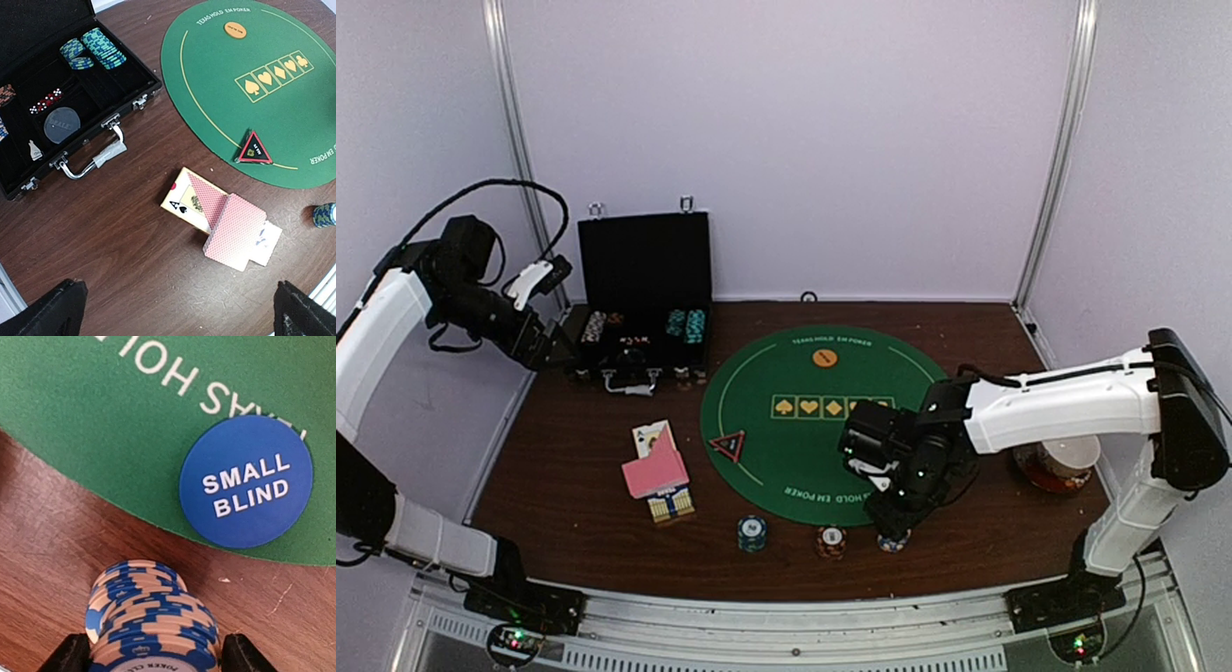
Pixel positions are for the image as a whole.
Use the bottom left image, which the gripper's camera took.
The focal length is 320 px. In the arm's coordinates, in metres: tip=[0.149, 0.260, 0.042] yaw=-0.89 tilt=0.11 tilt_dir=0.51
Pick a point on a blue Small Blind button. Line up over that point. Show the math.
Blue Small Blind button: pixel (246, 481)
Where the gripper would land: (156, 652)
Offset right in the image ≈ 0.031 m
Offset up in the image ≈ 0.048 m
Image right, in the arm's axes = (cos(yaw), sin(yaw)) = (cos(-0.89), sin(-0.89)) = (0.629, -0.777)
Image up, in the arm's axes = (-sin(yaw), cos(yaw)) = (0.777, 0.629)
Move = offset right × image right + offset up × image up = 0.031 × (0.629, -0.777) + 0.048 × (0.777, 0.629) = (0.057, 0.006) m
Target = tip + move = (0.149, 0.260) + (0.057, 0.006) = (0.206, 0.266) m
Distance to move = √(0.057² + 0.006²) = 0.057 m
Lined up already (within 0.02 m)? 0.057 ≥ 0.02, so no
